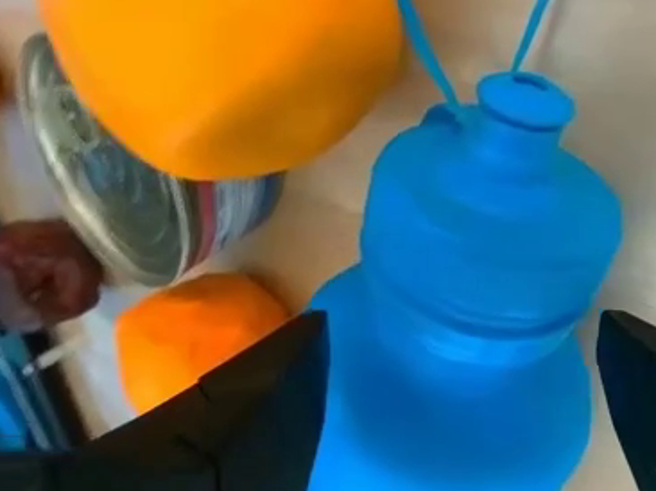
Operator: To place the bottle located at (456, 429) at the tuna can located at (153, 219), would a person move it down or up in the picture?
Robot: up
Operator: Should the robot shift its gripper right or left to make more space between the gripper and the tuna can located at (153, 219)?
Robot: right
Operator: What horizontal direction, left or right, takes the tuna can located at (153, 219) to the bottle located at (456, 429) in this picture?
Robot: right
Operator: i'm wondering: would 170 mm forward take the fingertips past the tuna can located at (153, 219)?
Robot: Yes.
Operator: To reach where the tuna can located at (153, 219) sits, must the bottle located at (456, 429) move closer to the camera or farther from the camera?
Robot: farther
